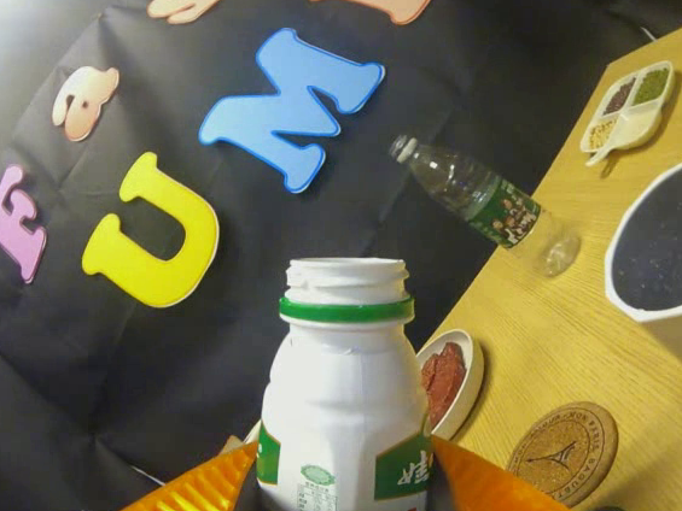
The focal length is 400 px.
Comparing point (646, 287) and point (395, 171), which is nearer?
point (646, 287)

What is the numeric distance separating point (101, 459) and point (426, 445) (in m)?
0.99

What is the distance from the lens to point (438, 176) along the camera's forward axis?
1.095ft

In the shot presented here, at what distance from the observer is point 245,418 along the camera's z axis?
2.494 ft

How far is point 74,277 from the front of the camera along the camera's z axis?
81.2 cm

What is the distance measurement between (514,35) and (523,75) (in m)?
0.13

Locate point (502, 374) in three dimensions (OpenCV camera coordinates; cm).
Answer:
(12.6, 10.5, 27.8)

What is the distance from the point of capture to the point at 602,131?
17.13 inches

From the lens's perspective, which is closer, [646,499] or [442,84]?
[646,499]

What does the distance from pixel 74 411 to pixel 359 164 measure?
0.99 metres

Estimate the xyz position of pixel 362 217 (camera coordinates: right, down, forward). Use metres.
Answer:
(0.041, -0.084, 0.755)

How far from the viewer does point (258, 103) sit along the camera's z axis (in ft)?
2.57

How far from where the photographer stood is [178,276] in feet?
2.58

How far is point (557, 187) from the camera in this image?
0.49 meters

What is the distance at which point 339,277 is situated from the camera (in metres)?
0.10

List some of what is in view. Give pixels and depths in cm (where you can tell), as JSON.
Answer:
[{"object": "small dish", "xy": [452, 380], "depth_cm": 30.2}, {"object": "divided tray", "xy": [629, 110], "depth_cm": 37.5}, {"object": "clear water bottle", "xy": [490, 206]}, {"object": "cork coaster", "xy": [564, 452], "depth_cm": 15.0}]

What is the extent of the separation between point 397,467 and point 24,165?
1286 mm
